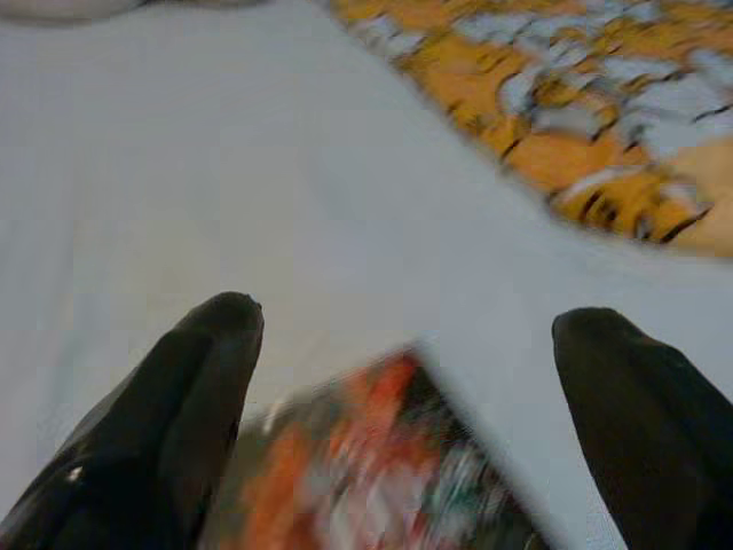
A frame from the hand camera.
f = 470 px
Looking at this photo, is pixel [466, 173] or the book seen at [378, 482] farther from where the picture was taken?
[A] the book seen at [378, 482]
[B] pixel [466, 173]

[B] pixel [466, 173]

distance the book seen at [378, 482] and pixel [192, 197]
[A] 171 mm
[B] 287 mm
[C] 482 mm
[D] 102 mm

[B] 287 mm

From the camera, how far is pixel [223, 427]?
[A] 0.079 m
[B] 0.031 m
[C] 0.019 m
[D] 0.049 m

[A] 0.079 m

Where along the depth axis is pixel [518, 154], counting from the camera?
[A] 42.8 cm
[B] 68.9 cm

[A] 42.8 cm

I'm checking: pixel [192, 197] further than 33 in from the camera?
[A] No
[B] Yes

[A] No

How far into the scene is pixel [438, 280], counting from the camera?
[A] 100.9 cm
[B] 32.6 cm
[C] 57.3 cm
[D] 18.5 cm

[B] 32.6 cm

